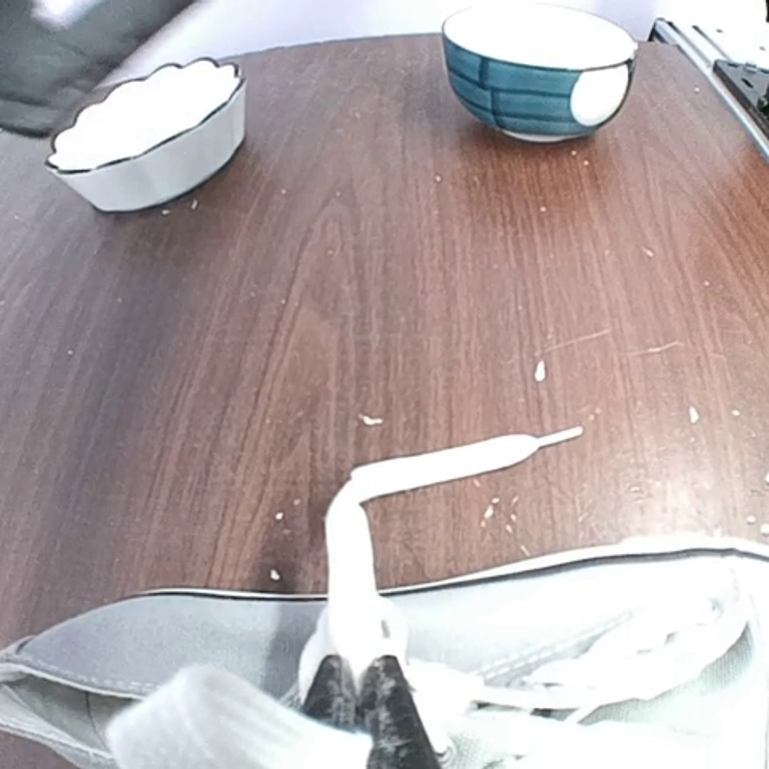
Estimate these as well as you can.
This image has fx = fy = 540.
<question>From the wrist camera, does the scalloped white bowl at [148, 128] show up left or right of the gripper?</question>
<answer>Left.</answer>
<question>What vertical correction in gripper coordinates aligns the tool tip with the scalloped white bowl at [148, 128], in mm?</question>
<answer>126 millimetres up.</answer>
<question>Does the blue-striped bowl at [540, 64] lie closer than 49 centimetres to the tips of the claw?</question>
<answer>Yep.</answer>
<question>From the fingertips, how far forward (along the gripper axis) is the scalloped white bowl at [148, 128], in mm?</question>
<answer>317 millimetres.</answer>
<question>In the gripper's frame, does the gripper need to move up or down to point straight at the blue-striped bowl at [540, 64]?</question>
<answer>Up.</answer>
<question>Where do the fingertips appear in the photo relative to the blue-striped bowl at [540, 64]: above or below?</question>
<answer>Below.</answer>
